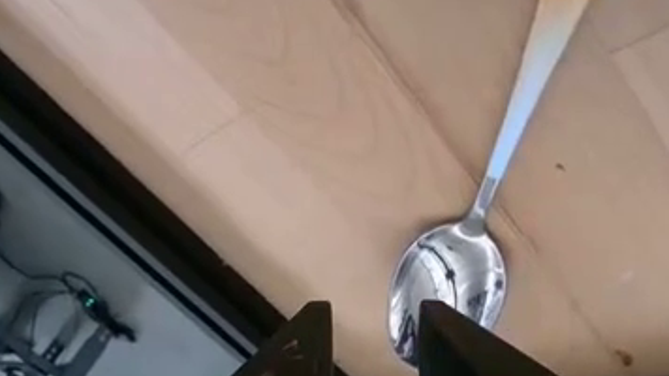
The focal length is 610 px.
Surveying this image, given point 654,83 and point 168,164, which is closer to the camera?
point 654,83

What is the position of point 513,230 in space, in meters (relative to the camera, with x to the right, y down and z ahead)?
(0.047, 0.011, 0.159)

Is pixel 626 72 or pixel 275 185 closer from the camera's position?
pixel 626 72

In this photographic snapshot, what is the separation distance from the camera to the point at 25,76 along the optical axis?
0.196 metres

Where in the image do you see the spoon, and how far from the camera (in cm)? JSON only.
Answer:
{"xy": [461, 277], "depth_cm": 16.6}

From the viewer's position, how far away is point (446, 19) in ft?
0.424

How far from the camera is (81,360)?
2.173 meters

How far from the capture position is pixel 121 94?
184 mm

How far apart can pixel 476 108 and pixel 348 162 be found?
0.041m

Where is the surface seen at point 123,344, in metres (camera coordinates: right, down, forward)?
(-0.848, 0.630, 2.398)

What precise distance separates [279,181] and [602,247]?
91 millimetres

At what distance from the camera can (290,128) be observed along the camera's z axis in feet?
0.546

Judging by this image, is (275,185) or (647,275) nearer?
(647,275)

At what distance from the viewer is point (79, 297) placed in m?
2.255

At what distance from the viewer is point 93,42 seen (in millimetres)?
174

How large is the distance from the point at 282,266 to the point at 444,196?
7.2 cm

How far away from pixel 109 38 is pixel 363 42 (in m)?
0.076

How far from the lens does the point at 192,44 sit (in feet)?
0.525
